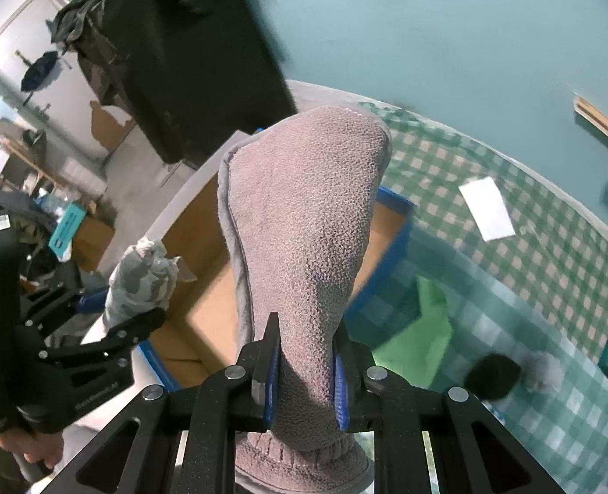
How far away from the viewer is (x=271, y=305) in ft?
0.371

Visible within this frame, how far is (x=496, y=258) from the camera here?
1.888 ft

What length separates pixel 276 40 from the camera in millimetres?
786

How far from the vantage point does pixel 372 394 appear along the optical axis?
0.069m

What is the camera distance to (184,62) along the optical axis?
2.075 ft

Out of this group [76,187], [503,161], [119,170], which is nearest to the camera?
[503,161]

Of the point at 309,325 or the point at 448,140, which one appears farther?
the point at 448,140

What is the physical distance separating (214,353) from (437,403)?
1.118 feet

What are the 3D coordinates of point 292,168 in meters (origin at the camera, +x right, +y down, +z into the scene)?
(-0.006, -0.038, 0.128)

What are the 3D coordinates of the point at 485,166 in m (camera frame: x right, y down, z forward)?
(0.537, -0.242, 0.646)

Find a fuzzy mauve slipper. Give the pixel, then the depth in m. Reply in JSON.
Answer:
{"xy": [302, 233], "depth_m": 0.109}

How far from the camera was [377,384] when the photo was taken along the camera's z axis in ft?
0.227

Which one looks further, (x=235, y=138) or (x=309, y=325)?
(x=235, y=138)

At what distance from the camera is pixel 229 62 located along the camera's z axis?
749 mm

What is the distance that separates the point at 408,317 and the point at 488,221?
19.94 inches

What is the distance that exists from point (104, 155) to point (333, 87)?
2.471 m

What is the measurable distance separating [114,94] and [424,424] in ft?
4.931

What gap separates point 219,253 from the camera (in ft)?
1.309
